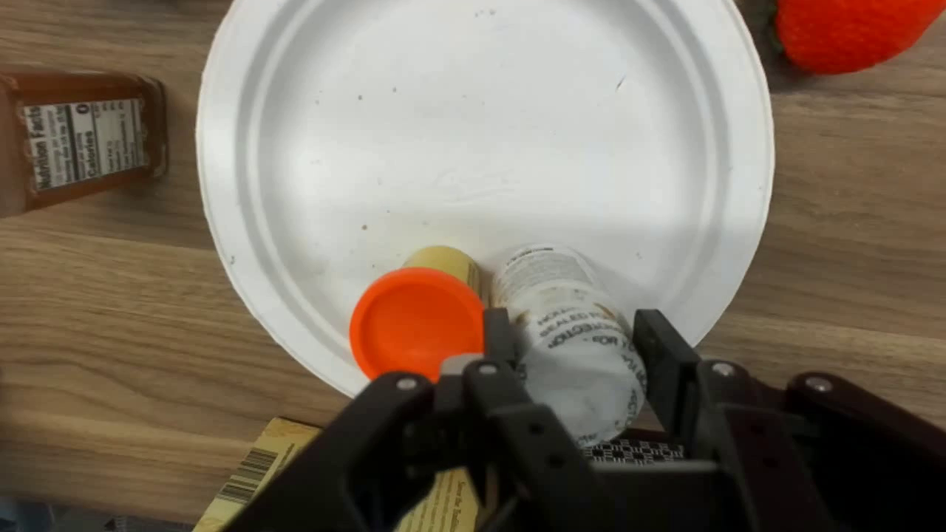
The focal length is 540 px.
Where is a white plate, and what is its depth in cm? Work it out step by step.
Position in the image: (481, 126)
Edge pixels: (203, 197), (768, 197)
Span in pixels = 768 - 203 = 565 px
Real span ≈ 21.6 cm
Distance from the camera = focal length * real span / span in pixels = 540 * 21.6 / 565 = 20.6 cm
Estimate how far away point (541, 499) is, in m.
0.079
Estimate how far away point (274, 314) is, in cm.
23.3
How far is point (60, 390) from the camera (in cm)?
28.8
